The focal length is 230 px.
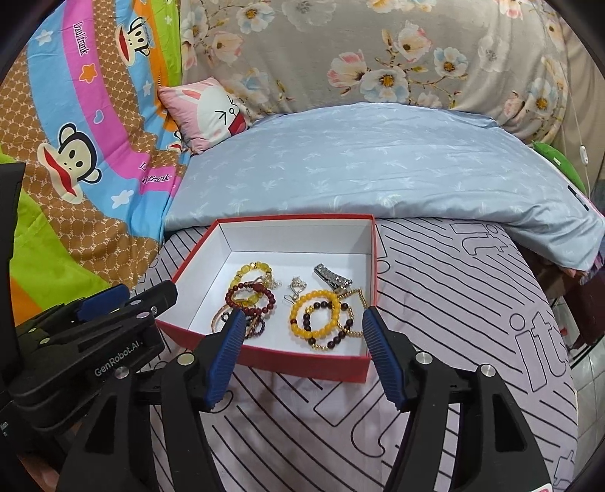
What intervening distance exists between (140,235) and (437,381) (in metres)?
0.55

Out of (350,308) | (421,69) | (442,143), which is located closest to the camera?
(350,308)

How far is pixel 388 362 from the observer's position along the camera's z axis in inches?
3.11

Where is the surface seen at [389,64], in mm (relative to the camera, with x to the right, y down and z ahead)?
(365, -809, 700)

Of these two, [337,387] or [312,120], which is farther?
[312,120]

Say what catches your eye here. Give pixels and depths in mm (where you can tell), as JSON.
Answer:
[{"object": "fine gold chain", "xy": [357, 301]}, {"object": "dark bead bracelet", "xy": [329, 340]}, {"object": "lilac sheet", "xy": [454, 302], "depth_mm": 232}, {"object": "orange bead bracelet", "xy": [316, 316]}]

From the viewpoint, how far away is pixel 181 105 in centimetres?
68.0

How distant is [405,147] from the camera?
52.2 centimetres

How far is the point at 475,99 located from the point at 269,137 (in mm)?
943

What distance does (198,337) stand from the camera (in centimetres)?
19.4

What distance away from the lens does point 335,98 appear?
0.90 meters

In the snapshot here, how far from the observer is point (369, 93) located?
84.5 centimetres

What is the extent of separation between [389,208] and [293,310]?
21.9 cm

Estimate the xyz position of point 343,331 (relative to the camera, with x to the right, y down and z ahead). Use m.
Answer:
(0.041, 0.080, 0.234)

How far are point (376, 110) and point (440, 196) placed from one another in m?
0.72

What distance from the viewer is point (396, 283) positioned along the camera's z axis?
27.2 centimetres

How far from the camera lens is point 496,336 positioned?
7.26 inches

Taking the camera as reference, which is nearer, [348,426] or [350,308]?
[348,426]
